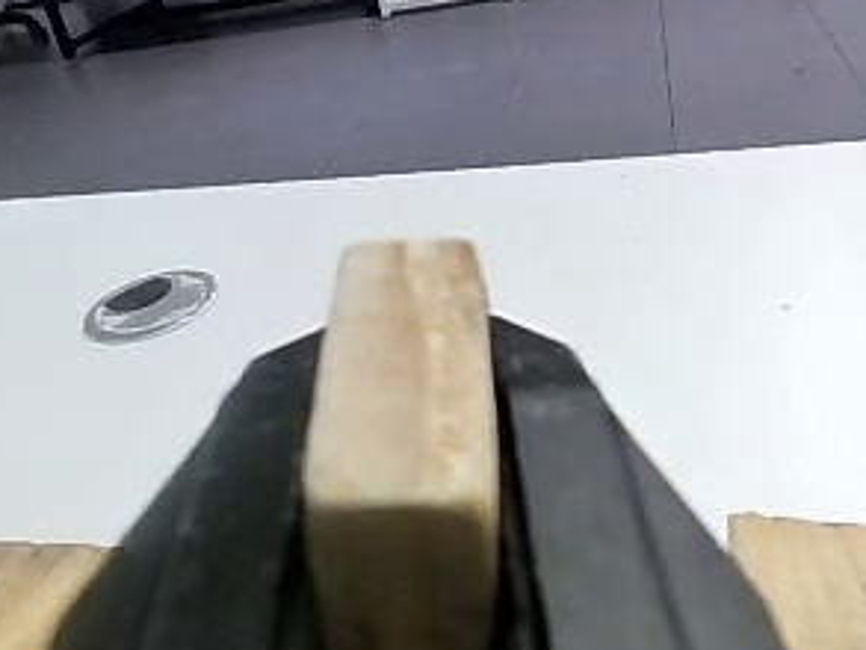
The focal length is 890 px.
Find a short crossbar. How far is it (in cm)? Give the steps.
Location: (409, 468)
Opposite edges: (308, 561), (498, 561)
Apparent size = 498 - 308 = 190 px
Actual size: about 1.3 cm
Distance = focal length * actual size / apparent size = 890 * 1.3 / 190 = 6.1 cm
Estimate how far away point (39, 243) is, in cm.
40.4
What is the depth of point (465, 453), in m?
0.064
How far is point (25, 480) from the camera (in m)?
0.263
